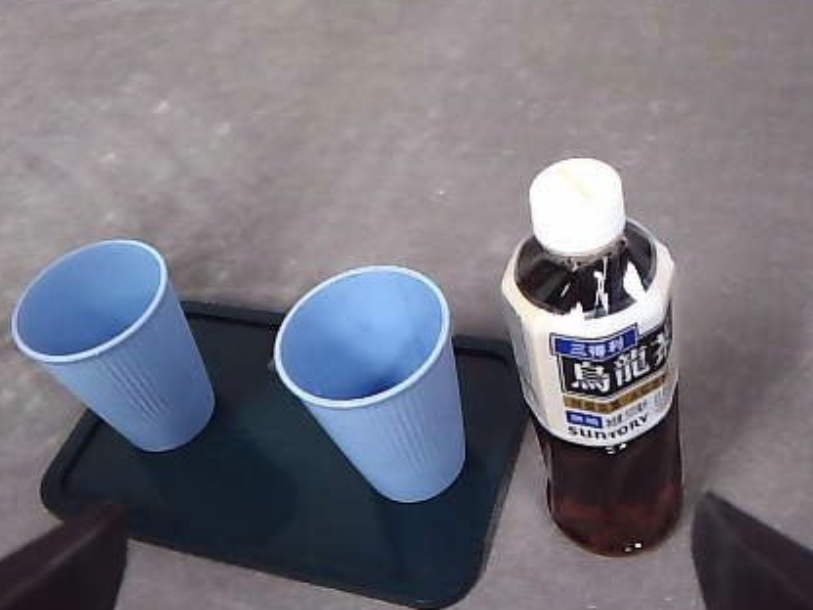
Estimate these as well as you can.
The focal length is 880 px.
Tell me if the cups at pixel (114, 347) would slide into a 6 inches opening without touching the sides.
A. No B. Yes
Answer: B
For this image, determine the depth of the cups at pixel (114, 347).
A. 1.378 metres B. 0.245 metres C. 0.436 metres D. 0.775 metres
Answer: C
